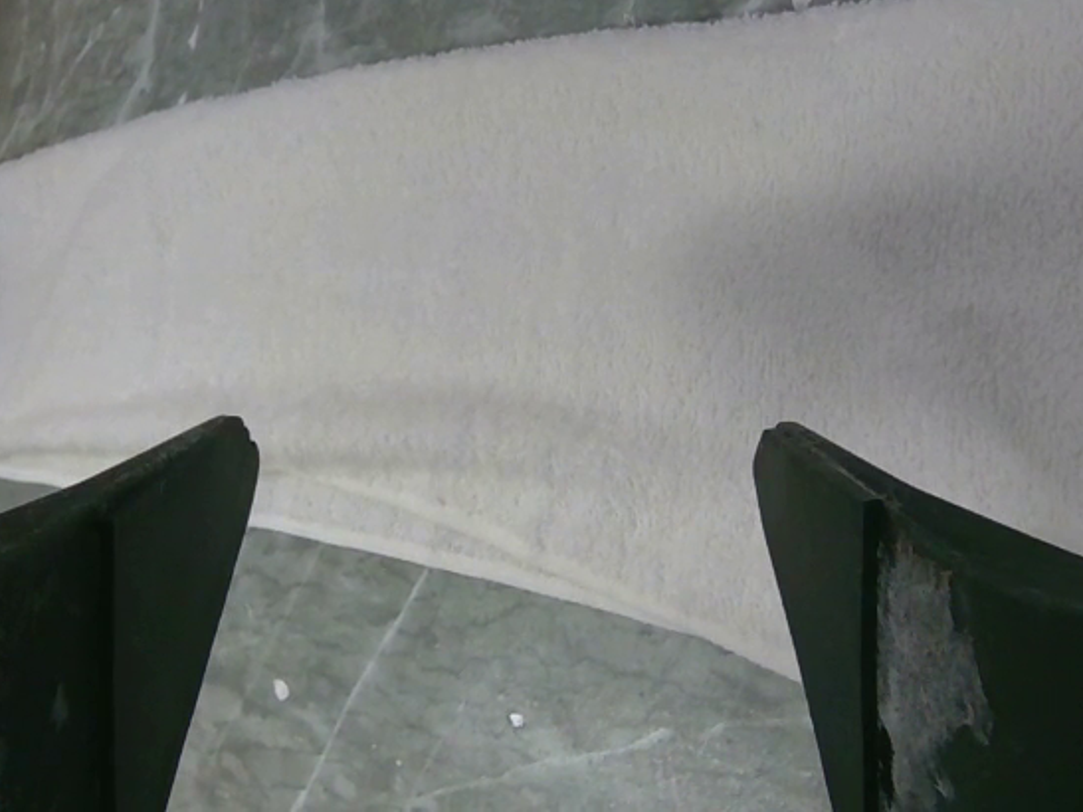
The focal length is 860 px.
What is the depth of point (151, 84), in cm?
37.3
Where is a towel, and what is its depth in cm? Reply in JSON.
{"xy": [943, 222], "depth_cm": 18.9}
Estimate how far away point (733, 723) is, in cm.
20.3
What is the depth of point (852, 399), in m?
0.196
